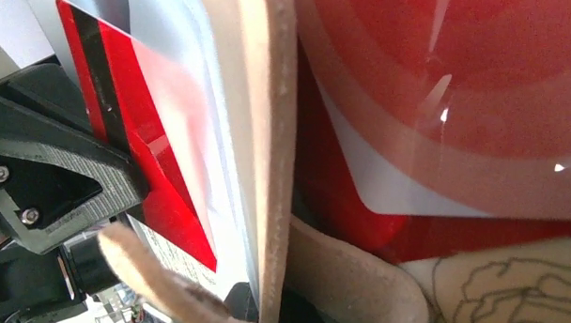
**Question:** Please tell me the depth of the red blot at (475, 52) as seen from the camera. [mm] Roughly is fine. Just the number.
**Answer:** 36

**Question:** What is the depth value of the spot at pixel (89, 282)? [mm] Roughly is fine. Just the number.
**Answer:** 426

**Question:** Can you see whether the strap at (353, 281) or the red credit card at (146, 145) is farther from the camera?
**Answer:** red credit card

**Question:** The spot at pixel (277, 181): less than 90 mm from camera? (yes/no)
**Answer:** Yes.

